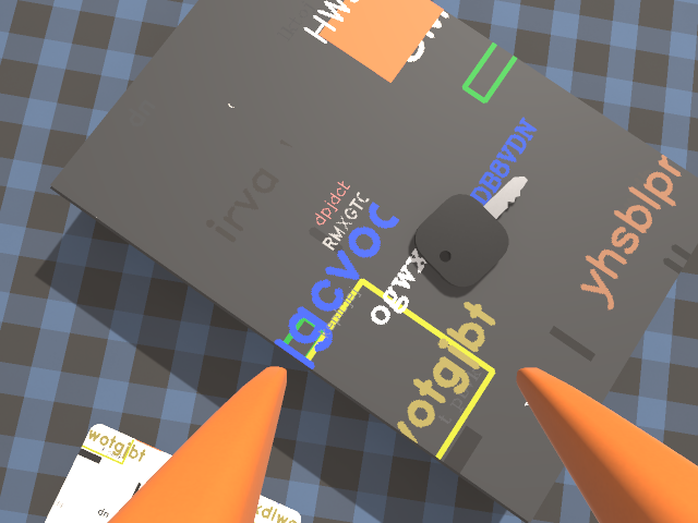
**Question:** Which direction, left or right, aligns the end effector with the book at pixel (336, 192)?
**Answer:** Left.

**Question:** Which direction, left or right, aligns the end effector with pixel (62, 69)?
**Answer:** Left.

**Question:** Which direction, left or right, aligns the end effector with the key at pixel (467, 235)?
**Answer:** Right.

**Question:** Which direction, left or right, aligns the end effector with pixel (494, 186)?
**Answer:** Right.

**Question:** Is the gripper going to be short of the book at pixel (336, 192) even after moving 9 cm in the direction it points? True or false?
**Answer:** False.

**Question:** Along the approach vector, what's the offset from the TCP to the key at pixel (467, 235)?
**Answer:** 4.1 cm.

